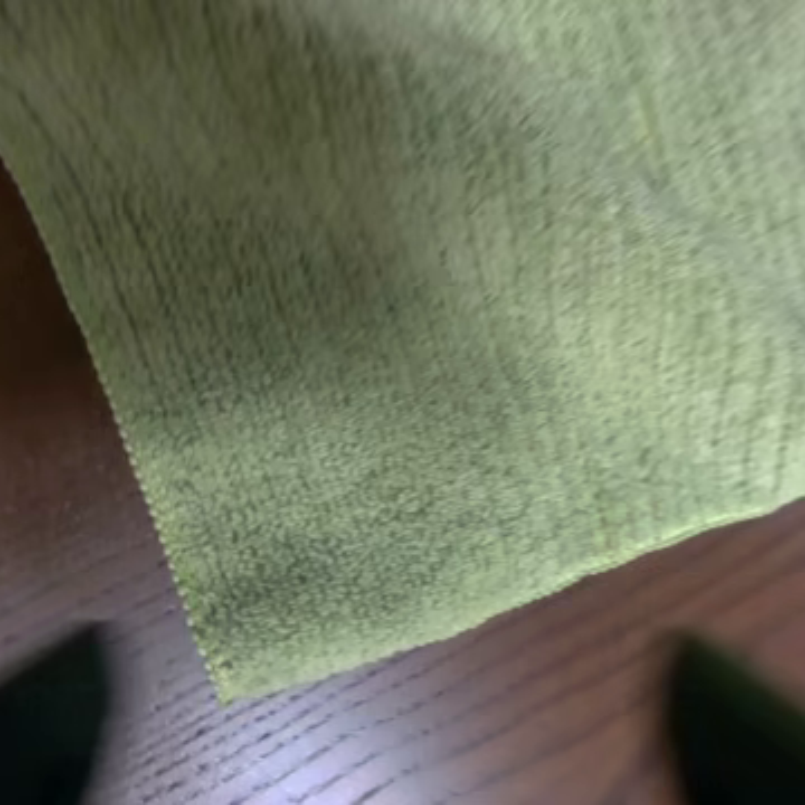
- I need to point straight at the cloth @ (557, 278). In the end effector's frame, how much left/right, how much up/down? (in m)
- Right 0.042 m; up 0.024 m
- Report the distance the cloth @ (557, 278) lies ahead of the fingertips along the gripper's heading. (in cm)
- 9.3 cm
